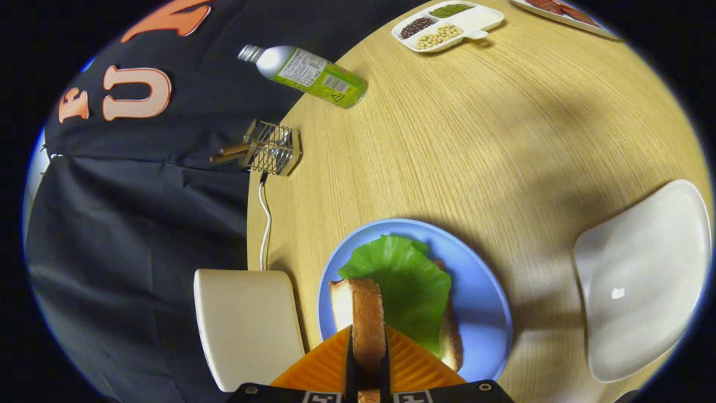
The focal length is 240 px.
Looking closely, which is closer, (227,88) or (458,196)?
(458,196)

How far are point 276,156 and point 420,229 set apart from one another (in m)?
0.338

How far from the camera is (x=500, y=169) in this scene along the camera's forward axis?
6.44 inches

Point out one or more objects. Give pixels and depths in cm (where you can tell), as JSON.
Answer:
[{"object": "cream toaster", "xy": [247, 324], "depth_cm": 25.9}, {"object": "wire rack", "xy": [272, 148]}, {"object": "blue plate", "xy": [487, 289], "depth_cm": 13.5}, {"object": "green lettuce leaf", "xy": [406, 282], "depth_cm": 17.4}, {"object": "round wooden table", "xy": [478, 128], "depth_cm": 18.6}, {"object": "empty white tray", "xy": [639, 282]}]

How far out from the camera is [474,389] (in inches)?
1.98

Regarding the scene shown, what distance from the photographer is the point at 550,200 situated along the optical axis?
128mm

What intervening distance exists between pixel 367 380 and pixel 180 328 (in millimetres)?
942

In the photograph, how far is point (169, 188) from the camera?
0.783 meters

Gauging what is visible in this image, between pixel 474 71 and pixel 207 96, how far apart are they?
2.333 feet

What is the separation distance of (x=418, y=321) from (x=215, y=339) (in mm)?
262

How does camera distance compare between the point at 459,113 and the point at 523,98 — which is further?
the point at 459,113

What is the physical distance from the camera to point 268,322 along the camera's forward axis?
28.0cm

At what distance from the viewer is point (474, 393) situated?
0.157 feet

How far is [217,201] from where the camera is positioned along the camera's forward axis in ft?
2.971

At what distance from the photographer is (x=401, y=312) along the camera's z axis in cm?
16.5

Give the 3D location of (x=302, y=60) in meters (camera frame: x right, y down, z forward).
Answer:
(-0.074, -0.215, 0.255)

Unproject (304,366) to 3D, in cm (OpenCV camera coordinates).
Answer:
(-2.6, 8.4, 8.1)

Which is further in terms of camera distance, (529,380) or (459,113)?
(459,113)
